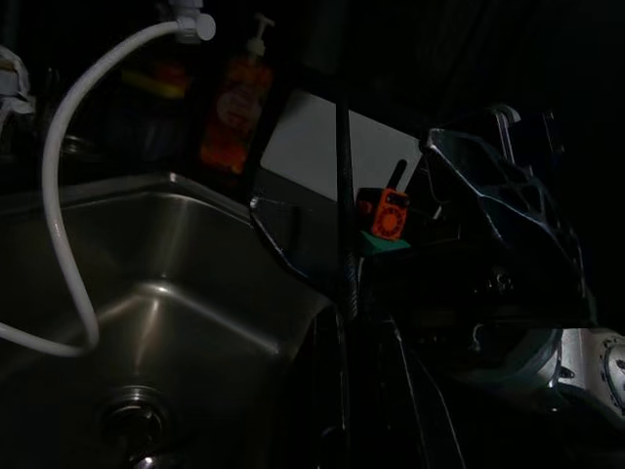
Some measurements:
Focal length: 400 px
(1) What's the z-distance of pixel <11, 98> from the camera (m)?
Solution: It's 0.344 meters away.
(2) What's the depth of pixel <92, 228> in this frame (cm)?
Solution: The camera is 44.0 centimeters from pixel <92, 228>.
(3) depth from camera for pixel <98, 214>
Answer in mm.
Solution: It's roughly 441 millimeters from the lens.
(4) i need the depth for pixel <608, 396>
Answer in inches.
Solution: Roughly 7.6 inches from the viewpoint.
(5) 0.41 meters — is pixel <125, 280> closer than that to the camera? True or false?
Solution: false
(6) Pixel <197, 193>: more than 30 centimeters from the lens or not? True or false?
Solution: true
